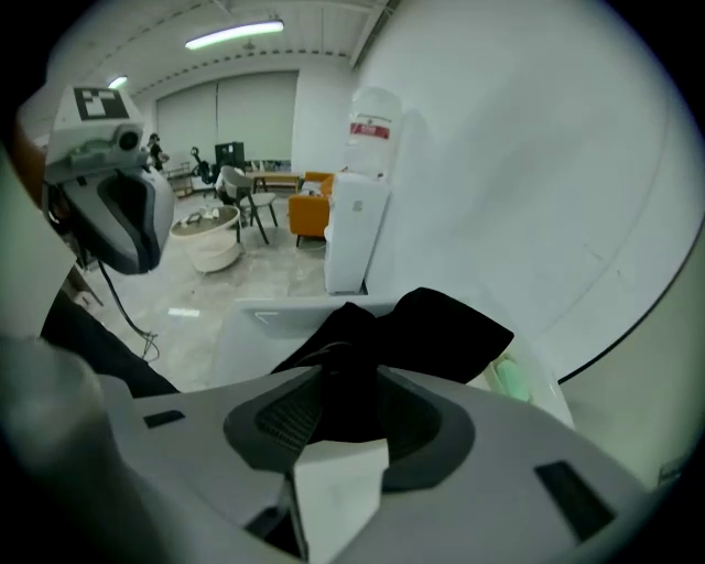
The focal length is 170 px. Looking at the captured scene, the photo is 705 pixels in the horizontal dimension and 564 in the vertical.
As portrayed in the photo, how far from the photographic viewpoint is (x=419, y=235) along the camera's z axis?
2.066ft

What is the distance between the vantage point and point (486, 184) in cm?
32.2

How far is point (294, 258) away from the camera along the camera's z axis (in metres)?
1.524

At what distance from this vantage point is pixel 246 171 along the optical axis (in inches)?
108.61

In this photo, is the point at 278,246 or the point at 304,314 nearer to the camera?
the point at 304,314

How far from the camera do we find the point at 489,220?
1.076 feet

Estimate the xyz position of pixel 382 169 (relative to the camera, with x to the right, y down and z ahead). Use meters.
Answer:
(0.169, -0.615, 0.787)

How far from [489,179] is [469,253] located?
20.7cm

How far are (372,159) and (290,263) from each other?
1.091 m

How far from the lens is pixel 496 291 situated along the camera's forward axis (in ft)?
1.024

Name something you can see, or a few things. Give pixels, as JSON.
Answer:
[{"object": "white wall", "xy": [517, 165]}]

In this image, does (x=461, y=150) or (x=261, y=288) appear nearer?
(x=461, y=150)

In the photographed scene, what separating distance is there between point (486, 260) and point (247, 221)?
228.8cm

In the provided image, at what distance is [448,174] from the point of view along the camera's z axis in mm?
447

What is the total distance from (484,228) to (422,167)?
1.352 feet

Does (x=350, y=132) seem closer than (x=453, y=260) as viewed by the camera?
No

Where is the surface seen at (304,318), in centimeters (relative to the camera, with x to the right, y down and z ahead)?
(-6.6, 5.1, 22.5)

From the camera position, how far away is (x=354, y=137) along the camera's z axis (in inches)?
26.42
